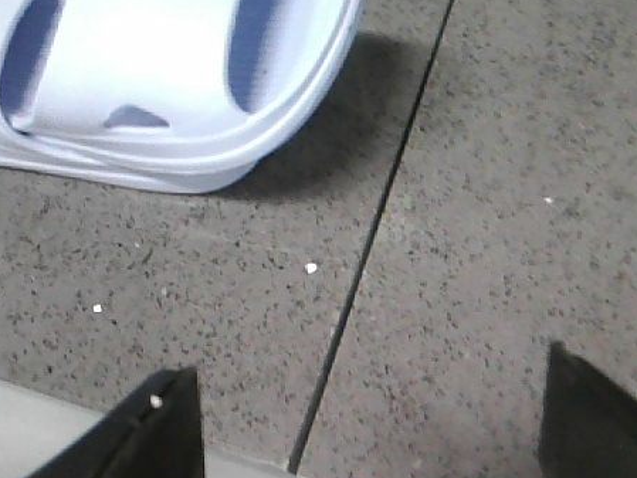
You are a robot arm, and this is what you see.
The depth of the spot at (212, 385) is 12.2 inches.
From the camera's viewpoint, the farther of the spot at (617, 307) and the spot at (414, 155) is the spot at (414, 155).
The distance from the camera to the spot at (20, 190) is 14.7 inches.
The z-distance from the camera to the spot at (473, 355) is 11.6 inches.
